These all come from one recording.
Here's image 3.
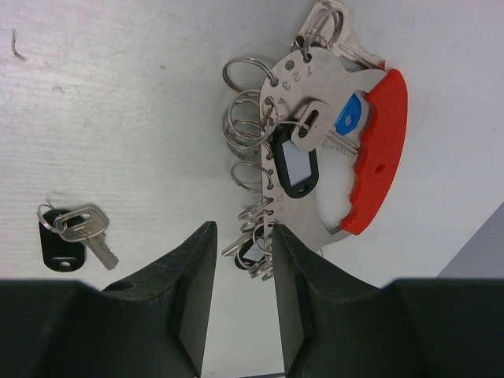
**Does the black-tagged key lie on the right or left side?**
left

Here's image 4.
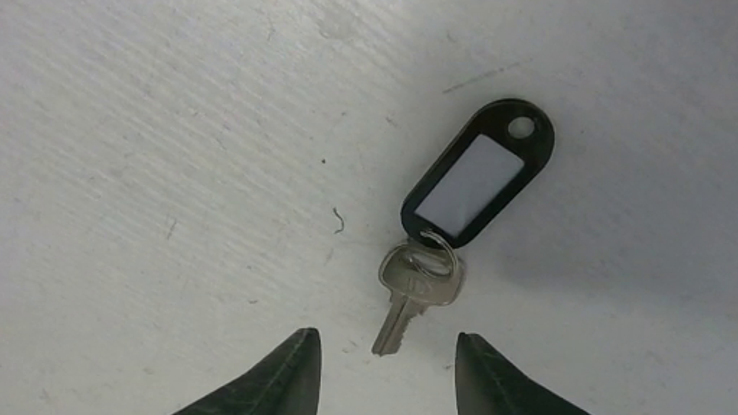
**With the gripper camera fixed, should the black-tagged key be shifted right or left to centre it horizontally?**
left

